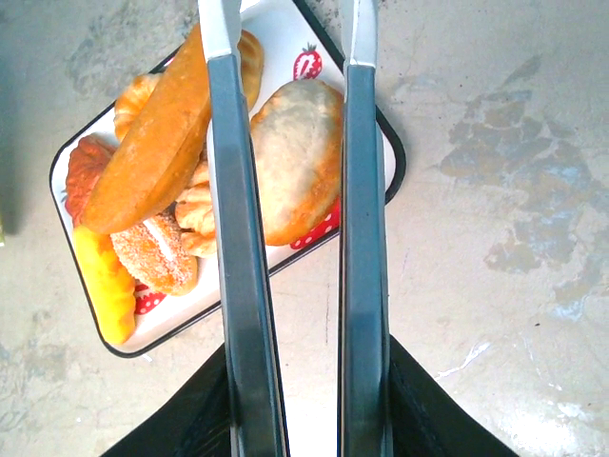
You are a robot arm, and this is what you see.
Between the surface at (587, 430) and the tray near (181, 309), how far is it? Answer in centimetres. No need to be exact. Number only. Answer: 34
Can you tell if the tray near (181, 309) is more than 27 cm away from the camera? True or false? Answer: true
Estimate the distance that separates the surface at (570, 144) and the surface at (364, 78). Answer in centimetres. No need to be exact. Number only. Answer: 27
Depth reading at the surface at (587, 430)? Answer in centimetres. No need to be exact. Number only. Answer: 26
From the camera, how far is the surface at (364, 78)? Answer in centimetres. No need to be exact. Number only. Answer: 9
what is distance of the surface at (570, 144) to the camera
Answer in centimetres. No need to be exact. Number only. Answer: 28
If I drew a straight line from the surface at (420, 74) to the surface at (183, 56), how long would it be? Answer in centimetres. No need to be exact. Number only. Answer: 20
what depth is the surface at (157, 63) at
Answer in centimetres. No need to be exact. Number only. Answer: 42
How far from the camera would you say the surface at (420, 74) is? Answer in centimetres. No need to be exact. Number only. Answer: 32
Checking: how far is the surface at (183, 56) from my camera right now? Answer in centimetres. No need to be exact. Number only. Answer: 30
